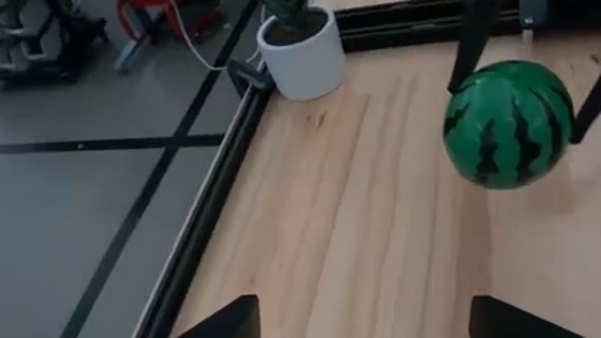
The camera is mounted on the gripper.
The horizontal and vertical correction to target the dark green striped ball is 6.8 cm right and 4.2 cm up.
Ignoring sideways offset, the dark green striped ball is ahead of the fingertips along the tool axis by 10.9 cm.
